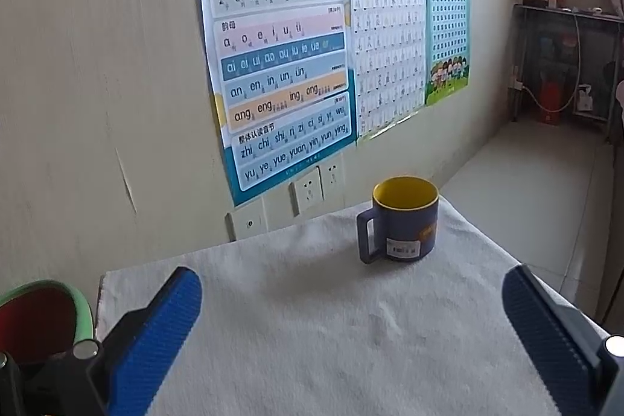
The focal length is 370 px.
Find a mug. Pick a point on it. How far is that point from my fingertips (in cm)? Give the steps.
Where the fingertips would meet: at (354, 267), depth ≈ 12.9 cm
Mug: at (400, 231), depth ≈ 44.2 cm
Forward = object depth − fingertip depth = 44.2 − 12.9 = 31.3 cm
Right of the fingertips ≈ 5.7 cm
Down from the fingertips ≈ 4.4 cm
Total distance = √(forward² + right² + down²) = √(31.3² + 5.7² + 4.4²) = 32.1 cm
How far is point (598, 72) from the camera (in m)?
1.840
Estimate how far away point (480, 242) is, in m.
0.487
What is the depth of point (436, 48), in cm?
120.1
